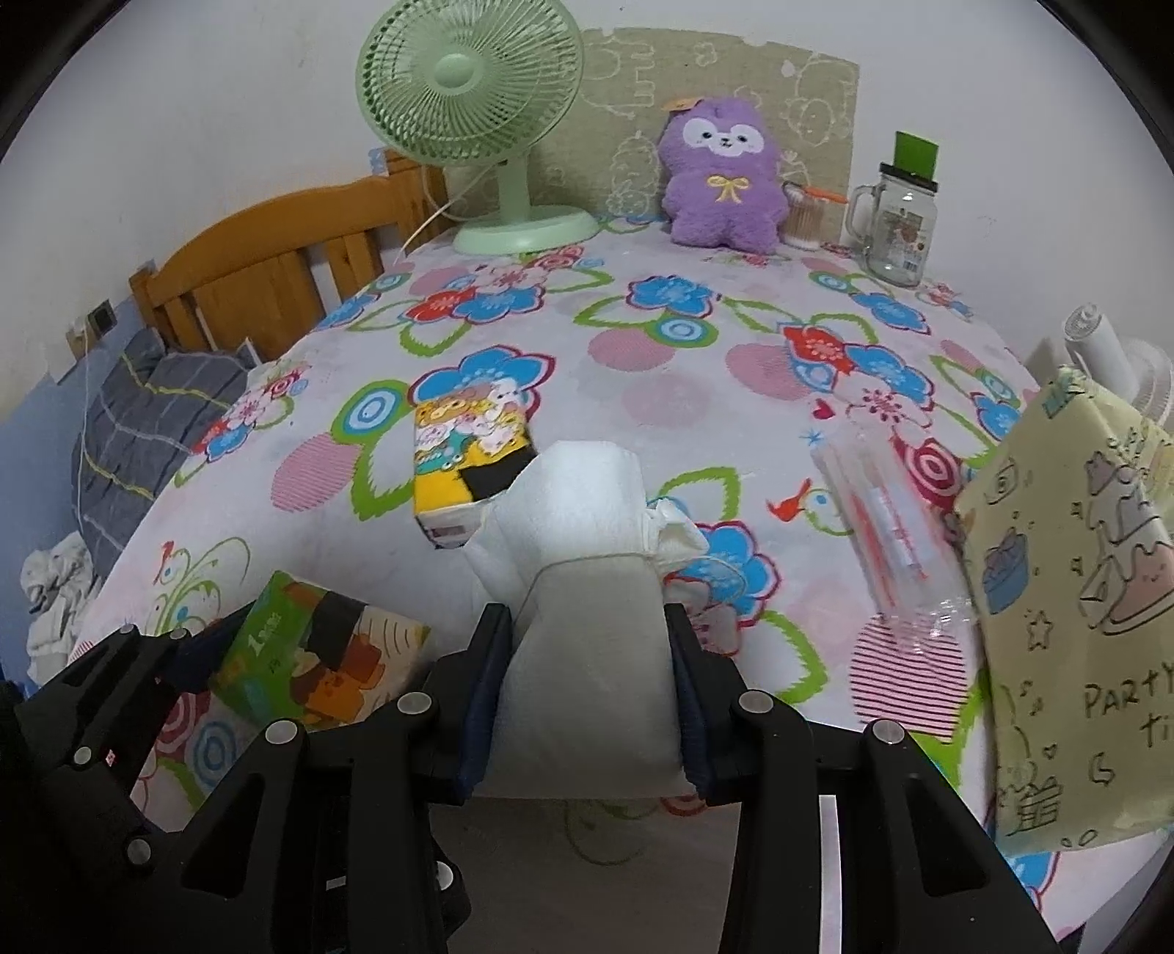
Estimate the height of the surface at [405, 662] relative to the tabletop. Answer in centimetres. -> Around 3 centimetres
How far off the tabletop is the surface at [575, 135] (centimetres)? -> Around 12 centimetres
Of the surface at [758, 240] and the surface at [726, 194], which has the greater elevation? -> The surface at [726, 194]
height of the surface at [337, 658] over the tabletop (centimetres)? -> Around 3 centimetres
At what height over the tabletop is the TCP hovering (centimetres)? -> Around 2 centimetres
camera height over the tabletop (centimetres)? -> Around 14 centimetres
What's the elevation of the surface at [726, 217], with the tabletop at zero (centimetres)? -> Around 4 centimetres
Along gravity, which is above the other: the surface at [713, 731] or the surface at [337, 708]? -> The surface at [713, 731]
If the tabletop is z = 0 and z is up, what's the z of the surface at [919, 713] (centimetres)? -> Around 0 centimetres
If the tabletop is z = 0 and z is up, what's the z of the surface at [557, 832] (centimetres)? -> Around 0 centimetres
